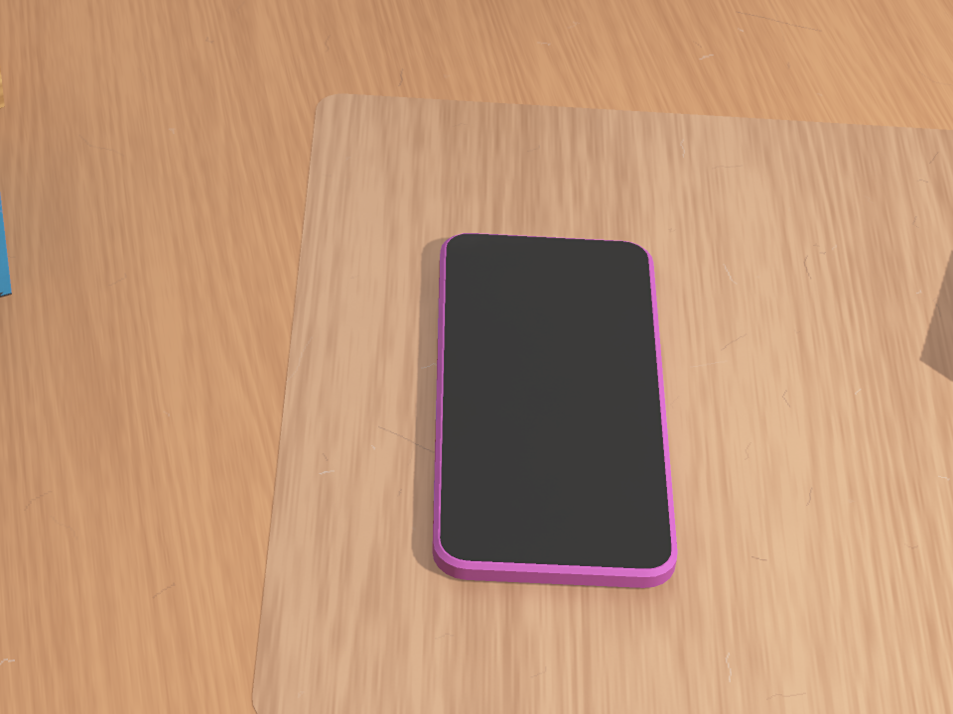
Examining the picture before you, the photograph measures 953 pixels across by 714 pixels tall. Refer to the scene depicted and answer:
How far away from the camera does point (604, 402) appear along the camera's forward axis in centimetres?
70.6

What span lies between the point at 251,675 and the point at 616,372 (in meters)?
0.166

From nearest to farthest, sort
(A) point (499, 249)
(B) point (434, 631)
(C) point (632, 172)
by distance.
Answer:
(B) point (434, 631) → (A) point (499, 249) → (C) point (632, 172)

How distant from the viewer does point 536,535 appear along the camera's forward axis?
66.2 centimetres

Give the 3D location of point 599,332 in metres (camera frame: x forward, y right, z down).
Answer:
(0.729, 0.041, -0.008)

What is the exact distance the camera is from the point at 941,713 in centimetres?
63.4

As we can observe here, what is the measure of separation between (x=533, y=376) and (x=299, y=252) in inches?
4.09

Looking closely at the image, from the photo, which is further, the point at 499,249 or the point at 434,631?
the point at 499,249

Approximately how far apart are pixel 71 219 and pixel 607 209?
7.53 inches

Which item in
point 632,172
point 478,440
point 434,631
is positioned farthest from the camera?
point 632,172

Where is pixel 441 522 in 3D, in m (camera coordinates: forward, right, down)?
(0.664, -0.011, 0.050)

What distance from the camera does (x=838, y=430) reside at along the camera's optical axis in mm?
715

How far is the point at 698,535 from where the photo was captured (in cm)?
67.8

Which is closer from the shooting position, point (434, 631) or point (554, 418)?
point (434, 631)

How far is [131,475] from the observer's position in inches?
26.80

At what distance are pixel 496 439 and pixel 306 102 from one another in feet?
0.637

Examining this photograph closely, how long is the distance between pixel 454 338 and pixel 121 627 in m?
0.154

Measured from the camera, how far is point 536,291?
2.435 ft

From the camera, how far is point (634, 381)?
0.713m

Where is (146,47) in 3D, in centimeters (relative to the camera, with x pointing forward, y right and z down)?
(84.2, -12.8, -12.0)

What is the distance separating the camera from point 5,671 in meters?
0.623

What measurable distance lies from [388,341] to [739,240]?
0.138 metres
